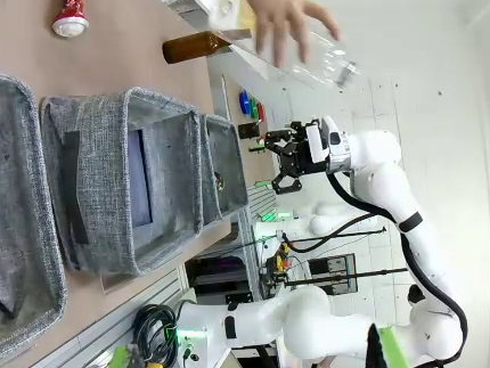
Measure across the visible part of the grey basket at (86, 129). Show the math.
True span ≈ 20.2 cm
Edges: (116, 94), (138, 274)
Span in the image = √((138 − 116)² + (274 − 94)²) = 181 px
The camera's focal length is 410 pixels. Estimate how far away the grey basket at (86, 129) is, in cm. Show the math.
Depth = focal length × true span / span in the image = 410 × 20.2 / 181 = 45.8 cm
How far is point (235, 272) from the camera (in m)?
2.55
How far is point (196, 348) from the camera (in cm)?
102.0
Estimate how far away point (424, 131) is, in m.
3.10
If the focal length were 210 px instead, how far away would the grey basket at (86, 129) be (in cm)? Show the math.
Depth = focal length × true span / span in the image = 210 × 20.2 / 181 = 23.4 cm
